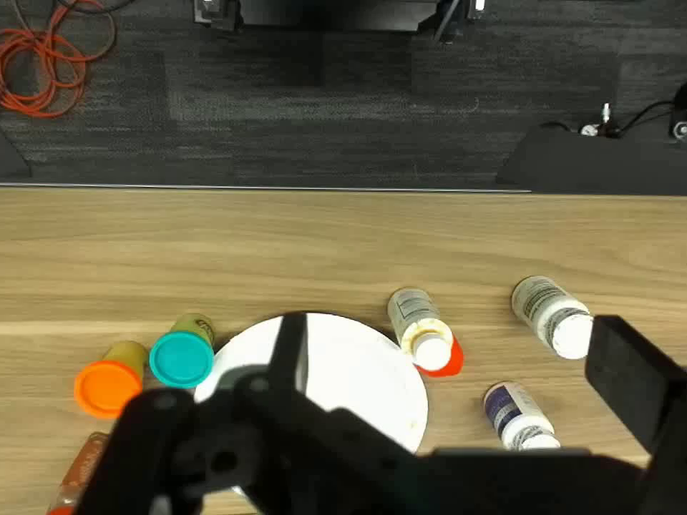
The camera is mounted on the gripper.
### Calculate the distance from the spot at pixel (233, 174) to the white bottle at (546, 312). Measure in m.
1.214 metres.

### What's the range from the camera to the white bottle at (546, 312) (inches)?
17.1 inches.

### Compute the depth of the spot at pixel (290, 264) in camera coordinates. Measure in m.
0.466 metres.

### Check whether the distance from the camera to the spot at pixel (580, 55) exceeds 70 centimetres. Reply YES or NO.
YES.

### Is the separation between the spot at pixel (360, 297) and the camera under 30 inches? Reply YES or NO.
YES.

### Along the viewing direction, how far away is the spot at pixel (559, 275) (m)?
0.487 metres.

